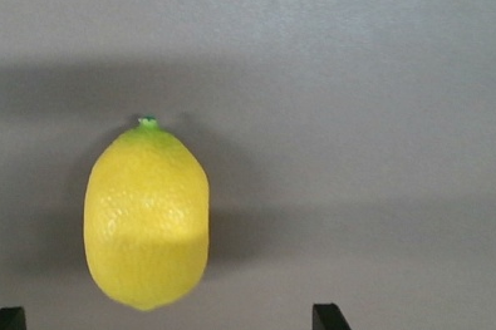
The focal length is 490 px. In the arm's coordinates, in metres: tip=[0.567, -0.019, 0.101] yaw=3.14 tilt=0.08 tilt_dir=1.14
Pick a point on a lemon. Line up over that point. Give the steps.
Lemon: at (145, 234)
Spot straight below the gripper: (181, 247)
Gap right in the image: about -0.016 m
Gap up in the image: about 0.007 m
Image right, in the arm's axes = (cos(yaw), sin(yaw)) = (cos(3.14), sin(3.14)) = (-1.000, 0.002)
Image up, in the arm's axes = (-sin(yaw), cos(yaw)) = (-0.002, -1.000)
Move = gap right * image right + gap up * image up = -0.016 * (-1.000, 0.002) + 0.007 * (-0.002, -1.000) = (0.016, -0.007) m
New position = tip + move = (0.567, -0.019) + (0.016, -0.007) = (0.583, -0.026) m
Distance to move = sqrt(0.016^2 + (-0.007)^2) = 0.017 m
Lined up before the move (within 0.02 m)? 0.017 < 0.02, so yes
